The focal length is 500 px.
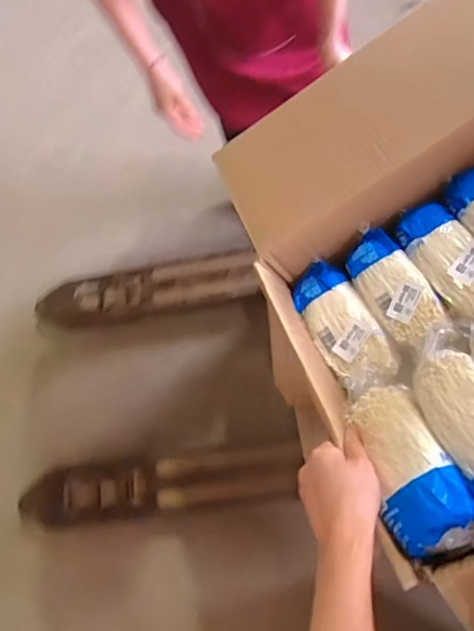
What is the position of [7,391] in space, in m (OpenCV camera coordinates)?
(-0.766, 0.245, 1.777)

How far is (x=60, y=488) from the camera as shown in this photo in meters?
1.340

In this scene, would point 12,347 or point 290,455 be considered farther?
point 12,347

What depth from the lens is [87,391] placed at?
5.900 feet

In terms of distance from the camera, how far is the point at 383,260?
61.1 centimetres

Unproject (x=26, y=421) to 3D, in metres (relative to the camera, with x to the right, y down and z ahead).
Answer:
(-0.702, 0.345, 1.781)

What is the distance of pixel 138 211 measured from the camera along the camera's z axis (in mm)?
1653

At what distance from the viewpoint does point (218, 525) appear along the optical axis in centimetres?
140.4

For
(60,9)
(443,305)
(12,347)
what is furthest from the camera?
(12,347)

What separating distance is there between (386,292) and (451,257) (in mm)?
86

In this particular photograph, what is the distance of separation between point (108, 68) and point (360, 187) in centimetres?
142.2

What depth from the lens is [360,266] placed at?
62.7 centimetres

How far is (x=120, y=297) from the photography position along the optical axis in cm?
147.9

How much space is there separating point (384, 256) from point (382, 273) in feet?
0.077

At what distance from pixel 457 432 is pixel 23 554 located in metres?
1.616

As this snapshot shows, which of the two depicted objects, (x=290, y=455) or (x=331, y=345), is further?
(x=290, y=455)

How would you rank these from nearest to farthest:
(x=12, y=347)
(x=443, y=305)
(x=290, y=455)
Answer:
(x=443, y=305) → (x=290, y=455) → (x=12, y=347)

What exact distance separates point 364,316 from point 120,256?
4.141ft

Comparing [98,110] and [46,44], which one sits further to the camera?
[98,110]

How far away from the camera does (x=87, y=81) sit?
1736mm

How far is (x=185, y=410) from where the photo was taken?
1594 millimetres

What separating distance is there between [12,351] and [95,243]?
46.7 centimetres

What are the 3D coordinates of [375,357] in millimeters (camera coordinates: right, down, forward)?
(165, 48, 594)
